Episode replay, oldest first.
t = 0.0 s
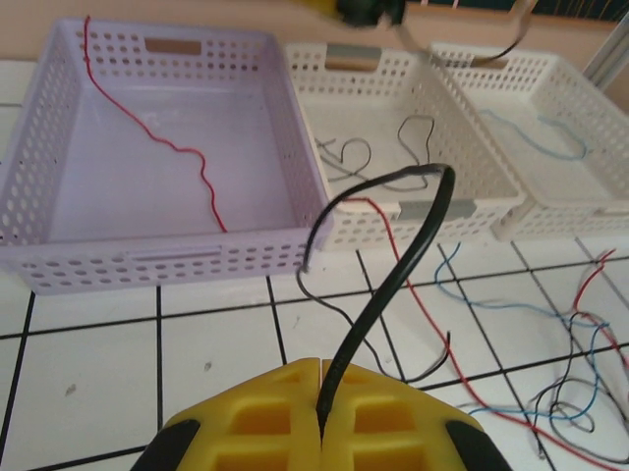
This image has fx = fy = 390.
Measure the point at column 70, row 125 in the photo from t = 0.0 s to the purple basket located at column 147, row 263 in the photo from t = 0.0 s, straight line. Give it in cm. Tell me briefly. Best guess: 24.5 centimetres.
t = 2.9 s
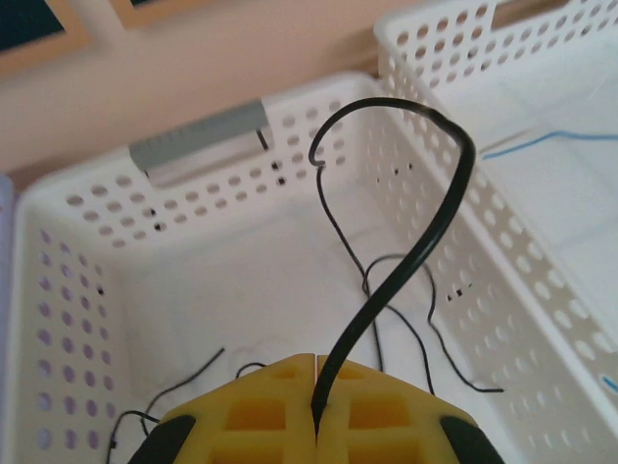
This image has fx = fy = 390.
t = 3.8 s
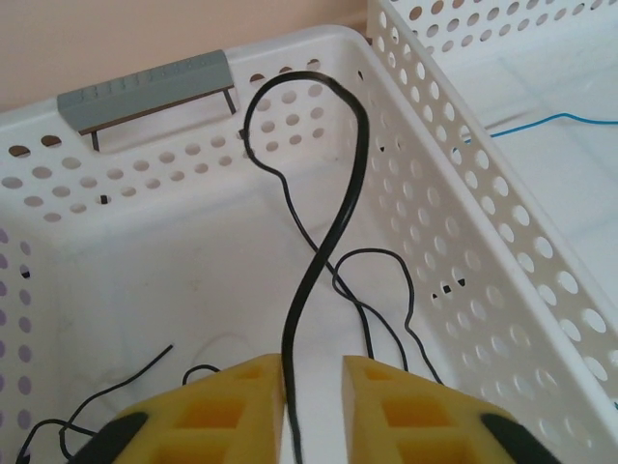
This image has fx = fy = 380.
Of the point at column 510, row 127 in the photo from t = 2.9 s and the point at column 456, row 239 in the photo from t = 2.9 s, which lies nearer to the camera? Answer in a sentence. That's the point at column 456, row 239 in the photo from t = 2.9 s.
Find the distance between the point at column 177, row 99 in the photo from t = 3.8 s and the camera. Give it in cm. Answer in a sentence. The point at column 177, row 99 in the photo from t = 3.8 s sits about 18.5 centimetres away.
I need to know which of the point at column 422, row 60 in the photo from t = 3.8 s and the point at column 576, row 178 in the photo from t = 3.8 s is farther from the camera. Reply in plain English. Looks like the point at column 576, row 178 in the photo from t = 3.8 s.
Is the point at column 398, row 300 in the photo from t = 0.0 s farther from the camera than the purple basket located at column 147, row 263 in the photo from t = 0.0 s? yes
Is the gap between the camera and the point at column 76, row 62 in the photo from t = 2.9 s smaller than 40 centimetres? yes
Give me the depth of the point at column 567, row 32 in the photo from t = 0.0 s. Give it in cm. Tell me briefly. Depth: 69.6 centimetres.
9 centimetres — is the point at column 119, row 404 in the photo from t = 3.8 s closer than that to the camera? no
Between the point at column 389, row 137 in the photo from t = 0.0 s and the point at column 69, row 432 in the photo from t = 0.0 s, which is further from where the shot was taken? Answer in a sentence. That would be the point at column 389, row 137 in the photo from t = 0.0 s.
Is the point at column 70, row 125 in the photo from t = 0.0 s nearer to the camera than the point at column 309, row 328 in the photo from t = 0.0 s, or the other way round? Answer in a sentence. It's the point at column 309, row 328 in the photo from t = 0.0 s.
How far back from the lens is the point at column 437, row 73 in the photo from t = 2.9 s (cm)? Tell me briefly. About 28.6 centimetres from the camera.
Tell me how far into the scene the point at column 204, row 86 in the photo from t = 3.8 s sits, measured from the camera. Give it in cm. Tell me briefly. Roughly 18.4 centimetres from the viewpoint.
